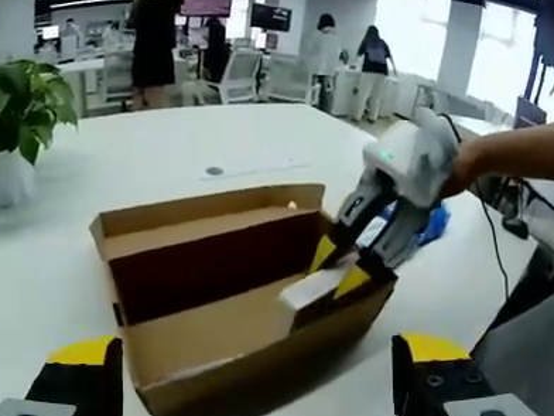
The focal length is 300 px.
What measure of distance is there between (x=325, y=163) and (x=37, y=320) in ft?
2.409

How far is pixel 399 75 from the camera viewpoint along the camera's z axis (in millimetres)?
4803

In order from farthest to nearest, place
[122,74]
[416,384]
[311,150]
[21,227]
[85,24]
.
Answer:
[85,24] → [122,74] → [311,150] → [21,227] → [416,384]

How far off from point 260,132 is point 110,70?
252.8 centimetres

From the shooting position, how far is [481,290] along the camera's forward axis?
17.15 inches

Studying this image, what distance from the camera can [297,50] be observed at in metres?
6.175

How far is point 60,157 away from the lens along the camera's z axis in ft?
2.111

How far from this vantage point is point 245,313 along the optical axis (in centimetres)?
35.6

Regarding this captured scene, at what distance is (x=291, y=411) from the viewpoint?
0.257 meters

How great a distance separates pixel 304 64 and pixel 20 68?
3181 mm

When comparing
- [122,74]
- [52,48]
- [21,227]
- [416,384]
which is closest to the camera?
[416,384]

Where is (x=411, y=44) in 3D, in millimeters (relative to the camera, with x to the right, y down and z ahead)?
(2538, -2993, 4522)

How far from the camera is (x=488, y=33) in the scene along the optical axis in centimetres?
333.3

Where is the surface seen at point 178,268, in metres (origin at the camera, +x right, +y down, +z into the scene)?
(-0.113, 0.070, 0.328)

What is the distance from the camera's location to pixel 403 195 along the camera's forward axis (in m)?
0.277

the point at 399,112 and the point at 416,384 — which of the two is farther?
the point at 399,112

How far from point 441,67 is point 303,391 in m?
5.527

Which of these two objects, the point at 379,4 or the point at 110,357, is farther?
the point at 379,4

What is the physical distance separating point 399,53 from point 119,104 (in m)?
4.857

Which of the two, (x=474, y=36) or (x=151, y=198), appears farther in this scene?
(x=474, y=36)

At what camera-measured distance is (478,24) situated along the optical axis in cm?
341.7

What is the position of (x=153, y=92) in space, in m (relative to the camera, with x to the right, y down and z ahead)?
(-1.216, -1.149, 2.630)

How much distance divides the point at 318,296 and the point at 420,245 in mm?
344
